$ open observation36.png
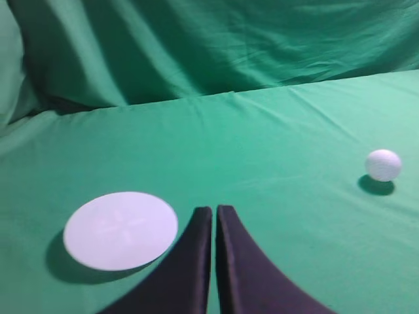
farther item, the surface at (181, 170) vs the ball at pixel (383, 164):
the surface at (181, 170)
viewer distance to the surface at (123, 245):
33.4 cm
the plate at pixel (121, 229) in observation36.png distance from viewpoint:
35.4 cm
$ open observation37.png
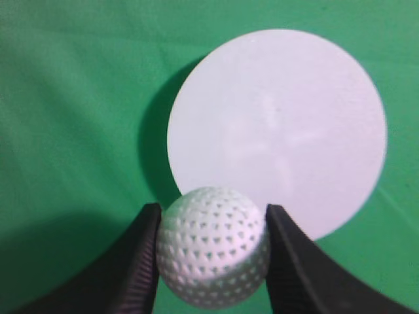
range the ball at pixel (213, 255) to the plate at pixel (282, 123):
10.5 cm
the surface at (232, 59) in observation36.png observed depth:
74.5 cm
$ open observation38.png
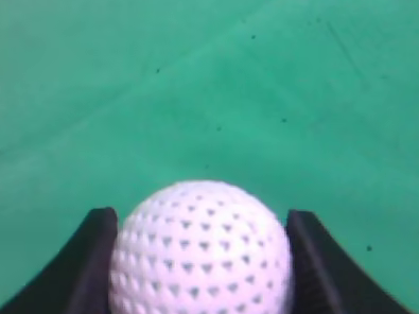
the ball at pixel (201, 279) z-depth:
9.2 cm
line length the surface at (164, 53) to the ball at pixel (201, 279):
10.1 cm
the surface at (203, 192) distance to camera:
10.2 cm
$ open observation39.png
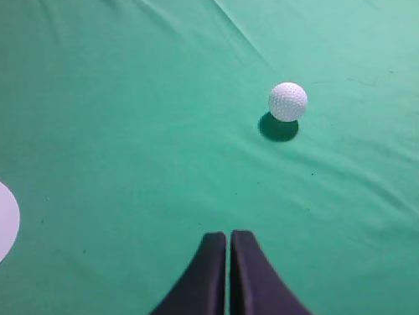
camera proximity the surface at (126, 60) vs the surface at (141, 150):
the surface at (141, 150)
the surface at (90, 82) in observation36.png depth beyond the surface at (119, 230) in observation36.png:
31.2 cm
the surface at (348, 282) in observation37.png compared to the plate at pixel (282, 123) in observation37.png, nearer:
the surface at (348, 282) in observation37.png
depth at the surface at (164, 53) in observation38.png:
17.5 cm
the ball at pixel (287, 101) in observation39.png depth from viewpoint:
40.4 cm
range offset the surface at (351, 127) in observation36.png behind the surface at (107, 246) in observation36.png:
22.0 cm
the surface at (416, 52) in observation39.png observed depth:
53.8 cm
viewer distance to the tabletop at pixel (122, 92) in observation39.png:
44.9 cm
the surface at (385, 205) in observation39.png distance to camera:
36.6 cm
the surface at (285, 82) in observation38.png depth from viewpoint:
18.7 cm
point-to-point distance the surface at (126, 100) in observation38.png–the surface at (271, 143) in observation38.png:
5.5 cm
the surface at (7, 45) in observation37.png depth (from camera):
19.9 cm
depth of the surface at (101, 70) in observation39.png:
47.4 cm
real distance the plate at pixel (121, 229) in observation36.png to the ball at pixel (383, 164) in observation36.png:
31.8 cm
